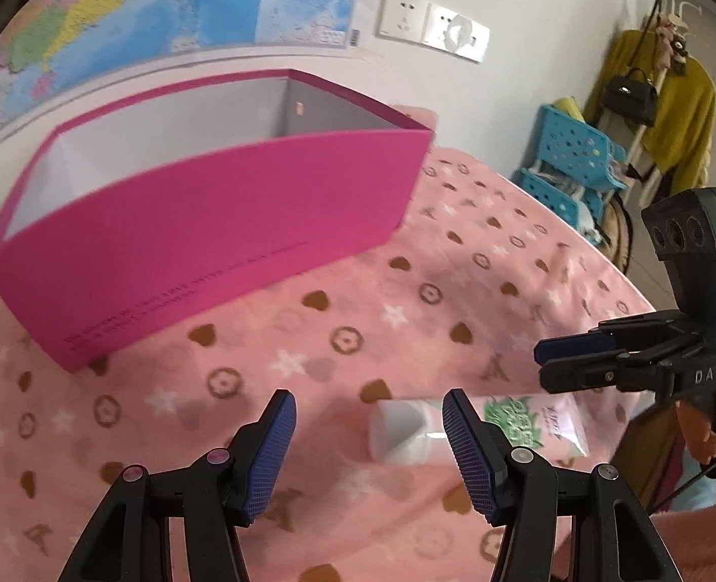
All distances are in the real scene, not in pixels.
How far is the spot at pixel <367, 66> to the spot at pixel <401, 440>? Answer: 19.0 in
What depth would a depth sensor at the camera report for the spot at pixel <234, 399>? Answer: 6.0 in
Determine whether the spot at pixel <400, 217> is positioned farther from the camera than the spot at pixel <367, 66>. Answer yes or no. Answer: no
Note to self: check how much farther the spot at pixel <558, 328> is from the camera than the spot at pixel <401, 440>. Answer: 4.0 in
I need to know if the spot at pixel <498, 97> is closer than 10 in to the camera. Answer yes or no. Answer: no
